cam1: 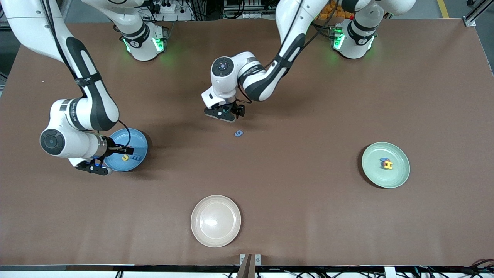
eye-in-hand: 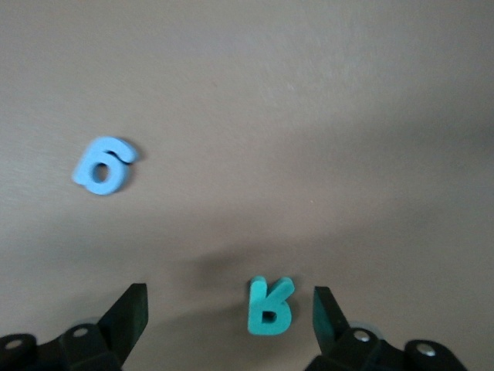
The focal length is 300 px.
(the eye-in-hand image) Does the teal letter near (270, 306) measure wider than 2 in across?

no

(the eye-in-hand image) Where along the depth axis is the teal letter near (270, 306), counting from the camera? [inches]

6.8 in

